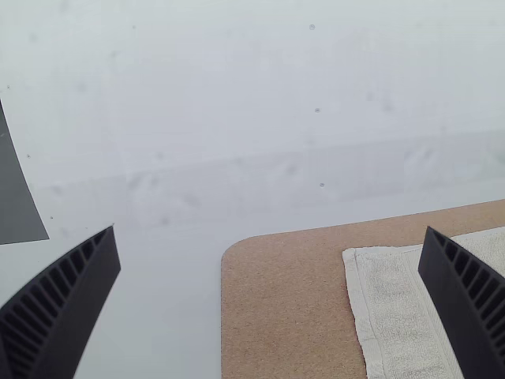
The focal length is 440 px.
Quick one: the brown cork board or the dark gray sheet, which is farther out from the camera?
dark gray sheet
